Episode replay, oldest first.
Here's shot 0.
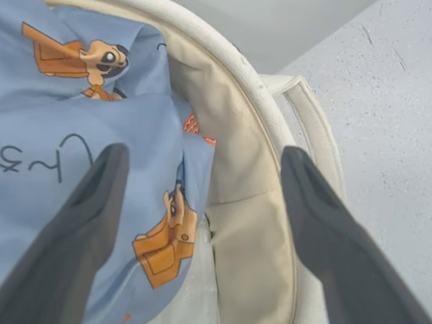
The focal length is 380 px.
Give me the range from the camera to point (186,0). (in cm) 24.9 centimetres, roughly.
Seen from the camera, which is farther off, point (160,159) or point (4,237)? Point (160,159), by depth.
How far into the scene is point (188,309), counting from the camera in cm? Maybe 27.1 centimetres.
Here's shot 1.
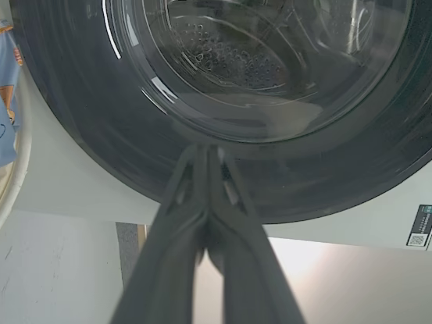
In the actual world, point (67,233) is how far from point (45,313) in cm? Straight line: 20.6 centimetres.
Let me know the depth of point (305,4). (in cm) 40.8 centimetres from the camera.
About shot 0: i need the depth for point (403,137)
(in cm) I'd say 57.4 centimetres.
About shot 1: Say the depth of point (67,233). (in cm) It's 112.2 centimetres away.
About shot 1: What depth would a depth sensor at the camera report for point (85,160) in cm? It's 53.1 centimetres away.
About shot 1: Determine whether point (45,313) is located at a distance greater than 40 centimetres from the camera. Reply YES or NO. YES
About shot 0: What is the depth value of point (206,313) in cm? Looks like 26.8 centimetres.
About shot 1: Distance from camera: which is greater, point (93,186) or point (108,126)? Point (93,186) is deeper.
